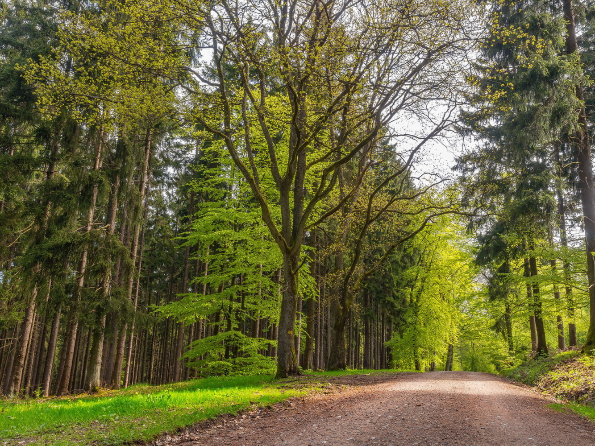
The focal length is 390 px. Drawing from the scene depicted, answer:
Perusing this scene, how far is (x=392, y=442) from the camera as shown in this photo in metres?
4.54

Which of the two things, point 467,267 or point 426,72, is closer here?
point 426,72

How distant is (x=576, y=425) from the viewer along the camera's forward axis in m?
5.84

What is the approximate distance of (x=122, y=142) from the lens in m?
13.7

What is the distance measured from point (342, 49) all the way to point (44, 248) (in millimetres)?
9935

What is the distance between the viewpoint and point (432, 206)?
538 inches

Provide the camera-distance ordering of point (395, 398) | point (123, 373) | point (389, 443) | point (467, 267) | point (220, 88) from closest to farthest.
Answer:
point (389, 443) → point (395, 398) → point (220, 88) → point (467, 267) → point (123, 373)

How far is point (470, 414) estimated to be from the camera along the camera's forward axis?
6.38 meters

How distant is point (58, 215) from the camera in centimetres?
1283

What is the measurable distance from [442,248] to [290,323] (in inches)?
683

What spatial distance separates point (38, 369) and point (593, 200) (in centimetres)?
3033

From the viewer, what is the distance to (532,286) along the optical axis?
16.6 metres

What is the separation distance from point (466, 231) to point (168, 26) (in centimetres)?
1431

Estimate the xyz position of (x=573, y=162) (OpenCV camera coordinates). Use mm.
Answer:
(9718, -2129, 13445)

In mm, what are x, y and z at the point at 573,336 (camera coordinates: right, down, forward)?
(13492, 5575, 18667)

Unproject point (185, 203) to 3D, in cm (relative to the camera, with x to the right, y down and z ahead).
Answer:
(-776, -134, 2719)

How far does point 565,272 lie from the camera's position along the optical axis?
1506 cm

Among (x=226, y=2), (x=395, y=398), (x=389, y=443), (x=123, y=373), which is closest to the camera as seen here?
(x=389, y=443)

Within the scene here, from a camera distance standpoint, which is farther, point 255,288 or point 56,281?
point 255,288

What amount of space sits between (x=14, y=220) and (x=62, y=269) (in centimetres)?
238

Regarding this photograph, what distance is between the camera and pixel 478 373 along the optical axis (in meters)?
20.5

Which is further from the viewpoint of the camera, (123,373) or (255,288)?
(123,373)

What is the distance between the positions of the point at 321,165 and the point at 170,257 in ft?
54.5
